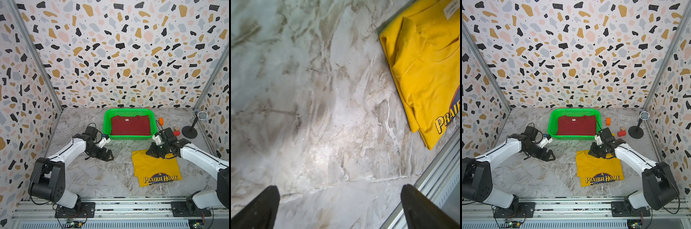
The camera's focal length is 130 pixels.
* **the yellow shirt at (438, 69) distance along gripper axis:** 18.3 cm
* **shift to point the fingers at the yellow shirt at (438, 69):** 17.6 cm to the right and 5.6 cm up
